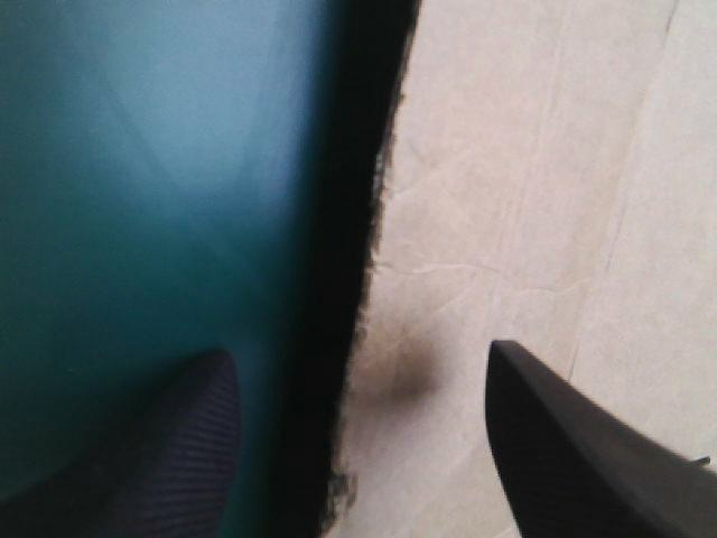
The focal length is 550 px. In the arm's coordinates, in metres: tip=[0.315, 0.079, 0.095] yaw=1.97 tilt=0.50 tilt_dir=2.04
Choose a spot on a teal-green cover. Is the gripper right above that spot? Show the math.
Teal-green cover: at (136, 203)
Where the gripper would land: (331, 356)
Offset right in the image ≈ -0.037 m
Offset up in the image ≈ 0.043 m
Image right, in the arm's axes = (cos(yaw), sin(yaw)) = (cos(1.97), sin(1.97)) = (-0.389, 0.921)
Image up, in the arm's axes = (-sin(yaw), cos(yaw)) = (-0.921, -0.389)
Move = offset right · image right + offset up · image up = -0.037 · (-0.389, 0.921) + 0.043 · (-0.921, -0.389) = (-0.025, -0.051) m
New position = tip + move = (0.315, 0.079) + (-0.025, -0.051) = (0.290, 0.028) m
Distance to move = √((-0.025)² + (-0.051)²) = 0.057 m
Lined up (within 0.02 m)? 0.057 ≥ 0.02, so no
